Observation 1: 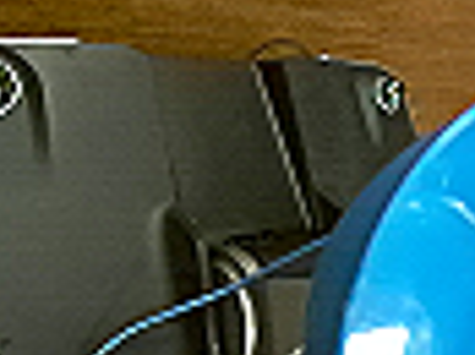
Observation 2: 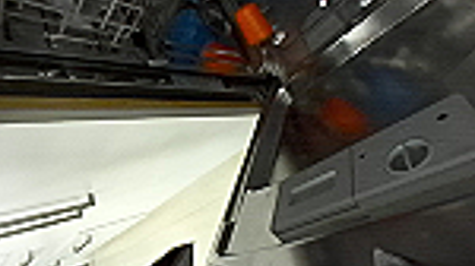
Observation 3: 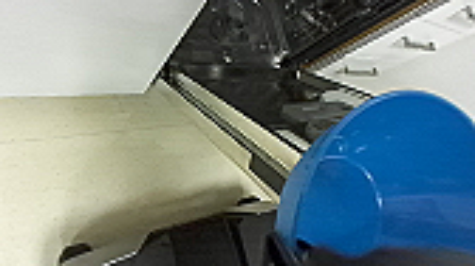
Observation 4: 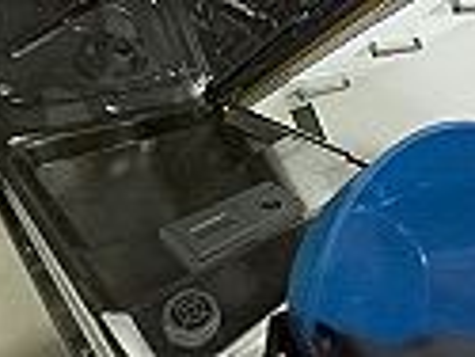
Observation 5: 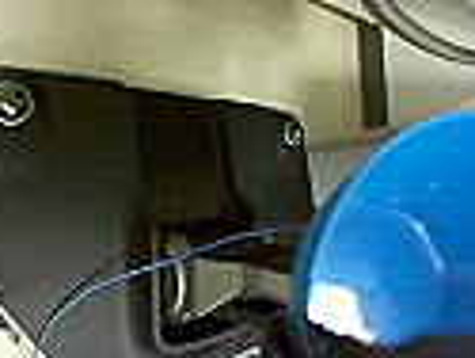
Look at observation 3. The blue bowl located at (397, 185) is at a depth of 8.6 inches.
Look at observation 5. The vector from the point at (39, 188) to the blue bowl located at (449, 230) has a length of 17.9 inches.
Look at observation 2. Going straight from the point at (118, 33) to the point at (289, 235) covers 16.2 inches.
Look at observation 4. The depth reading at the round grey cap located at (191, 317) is 12.8 inches.
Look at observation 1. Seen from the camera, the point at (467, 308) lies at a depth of 7.4 inches.
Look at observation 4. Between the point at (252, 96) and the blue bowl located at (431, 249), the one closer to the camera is the blue bowl located at (431, 249).
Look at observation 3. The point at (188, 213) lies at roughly 36.4 inches from the camera.
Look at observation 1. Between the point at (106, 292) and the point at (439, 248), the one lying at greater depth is the point at (106, 292).
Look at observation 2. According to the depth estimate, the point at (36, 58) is 15.5 inches from the camera.
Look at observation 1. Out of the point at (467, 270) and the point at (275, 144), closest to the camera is the point at (467, 270).
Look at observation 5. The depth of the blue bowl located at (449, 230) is 7.5 inches.
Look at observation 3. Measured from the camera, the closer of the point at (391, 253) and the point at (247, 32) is the point at (391, 253).
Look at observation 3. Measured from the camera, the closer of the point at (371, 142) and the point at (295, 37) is the point at (371, 142).
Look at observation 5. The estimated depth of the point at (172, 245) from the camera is 18.4 inches.
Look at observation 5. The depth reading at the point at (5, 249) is 16.3 inches.
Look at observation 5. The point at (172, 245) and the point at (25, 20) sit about 23.4 inches from each other.
